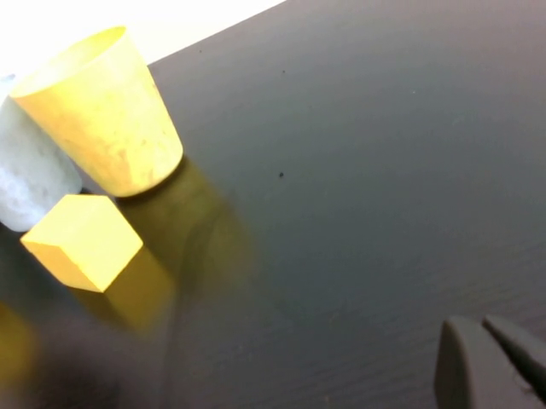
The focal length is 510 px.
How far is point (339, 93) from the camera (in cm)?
28.7
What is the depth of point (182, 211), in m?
0.258
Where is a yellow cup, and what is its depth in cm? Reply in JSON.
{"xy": [94, 97], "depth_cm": 24.1}
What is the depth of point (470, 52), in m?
0.266
